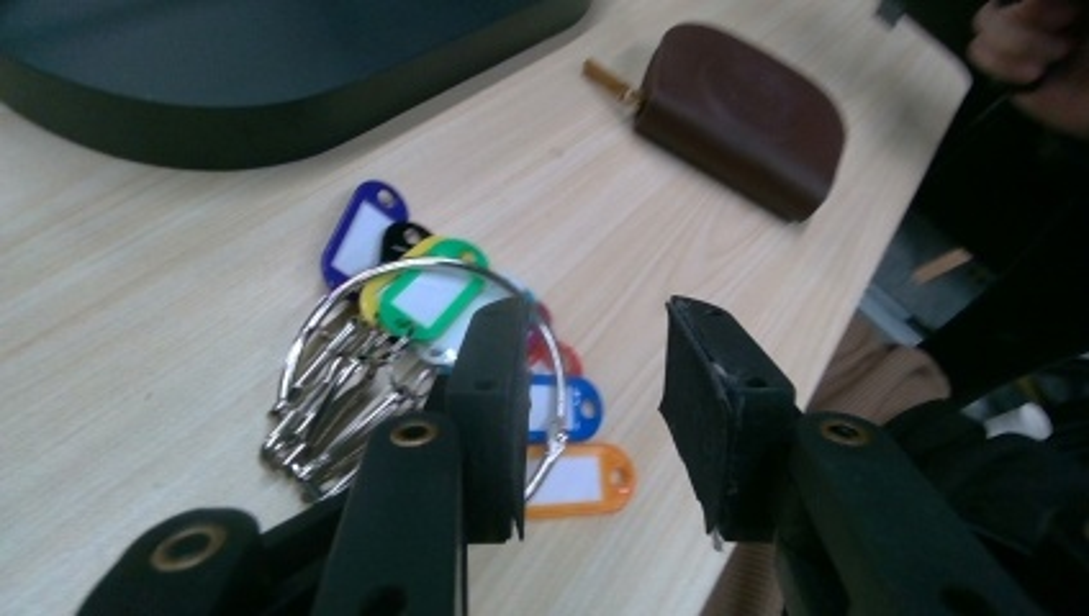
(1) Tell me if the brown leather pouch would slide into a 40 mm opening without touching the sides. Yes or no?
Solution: no
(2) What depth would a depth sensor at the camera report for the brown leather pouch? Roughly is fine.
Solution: 261 mm
